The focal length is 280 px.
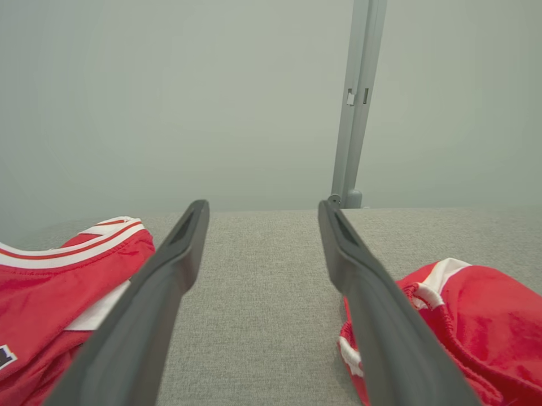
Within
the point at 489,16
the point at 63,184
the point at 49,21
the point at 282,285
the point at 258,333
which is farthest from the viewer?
the point at 63,184

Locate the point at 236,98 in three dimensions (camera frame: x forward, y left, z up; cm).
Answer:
(59.7, 7.4, 23.1)

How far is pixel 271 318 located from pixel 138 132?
0.549 meters

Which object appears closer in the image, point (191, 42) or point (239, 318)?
point (239, 318)

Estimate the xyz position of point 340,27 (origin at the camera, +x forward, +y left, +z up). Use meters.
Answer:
(0.551, -0.141, 0.356)

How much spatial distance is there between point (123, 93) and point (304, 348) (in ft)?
1.984

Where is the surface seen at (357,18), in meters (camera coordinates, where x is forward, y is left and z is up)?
(0.548, -0.174, 0.374)

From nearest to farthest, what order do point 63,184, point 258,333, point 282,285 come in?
point 258,333 < point 282,285 < point 63,184

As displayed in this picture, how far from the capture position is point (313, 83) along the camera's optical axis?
0.597 meters

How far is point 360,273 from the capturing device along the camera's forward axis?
79mm

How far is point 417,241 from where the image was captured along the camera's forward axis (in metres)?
0.343

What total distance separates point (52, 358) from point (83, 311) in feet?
0.116

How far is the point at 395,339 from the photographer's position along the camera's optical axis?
0.207ft

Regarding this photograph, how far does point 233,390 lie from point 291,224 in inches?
8.69

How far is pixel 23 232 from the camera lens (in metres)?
0.706

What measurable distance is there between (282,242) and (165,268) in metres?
0.268

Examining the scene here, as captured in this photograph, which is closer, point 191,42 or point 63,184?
point 191,42

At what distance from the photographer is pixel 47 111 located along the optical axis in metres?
0.569

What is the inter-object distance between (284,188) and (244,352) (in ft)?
1.729

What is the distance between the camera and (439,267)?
0.237m

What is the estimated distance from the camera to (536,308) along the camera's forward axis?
190 millimetres

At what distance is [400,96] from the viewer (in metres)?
0.639

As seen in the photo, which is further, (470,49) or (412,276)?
(470,49)
